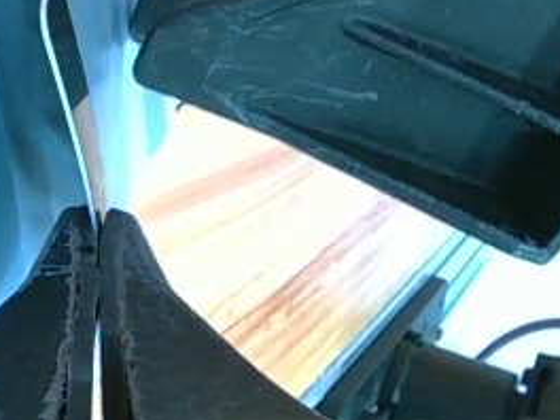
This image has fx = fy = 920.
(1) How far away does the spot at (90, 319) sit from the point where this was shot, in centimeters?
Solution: 9.9 centimeters
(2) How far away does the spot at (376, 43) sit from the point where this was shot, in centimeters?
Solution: 15.8 centimeters
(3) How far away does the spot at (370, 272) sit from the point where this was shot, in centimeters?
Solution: 46.8 centimeters
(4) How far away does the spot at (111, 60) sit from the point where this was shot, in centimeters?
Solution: 17.7 centimeters
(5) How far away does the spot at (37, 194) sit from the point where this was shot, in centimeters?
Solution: 15.8 centimeters
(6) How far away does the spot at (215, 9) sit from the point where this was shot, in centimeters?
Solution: 15.1 centimeters
